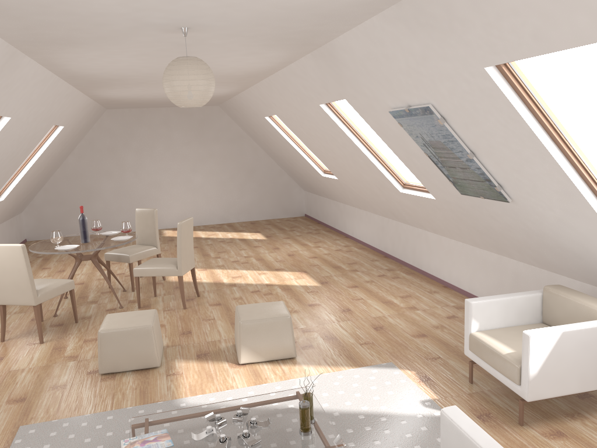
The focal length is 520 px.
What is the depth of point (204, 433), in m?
2.981
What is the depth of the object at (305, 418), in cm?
298.1
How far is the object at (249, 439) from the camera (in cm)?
293.5
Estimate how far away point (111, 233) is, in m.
6.513
